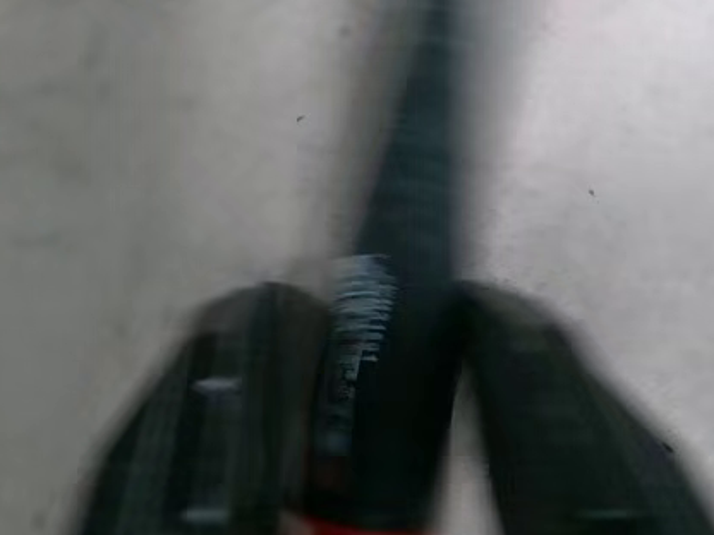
Q1. I'm wondering how far the spot at pixel [646, 102] is from the spot at pixel [36, 57]. (Unit: centimetres) A rough figure will do.
A1. 10

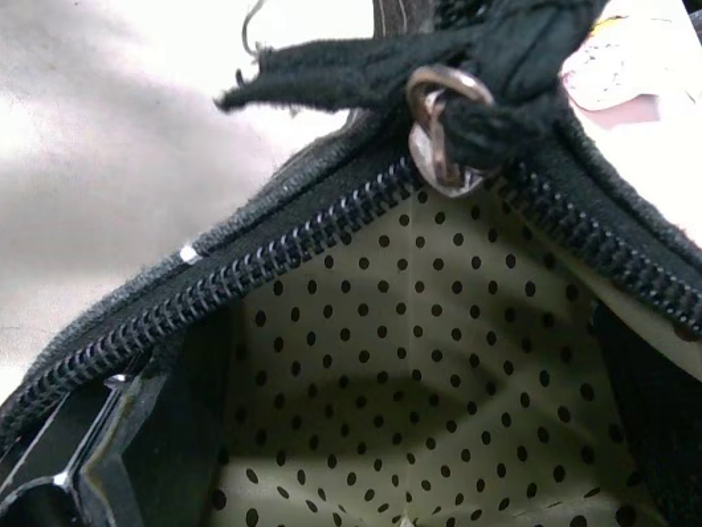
Q2. I'm wondering how far the spot at pixel [484, 256] is from the spot at pixel [174, 190]. (Unit: centimetres) A rough figure will do.
A2. 12

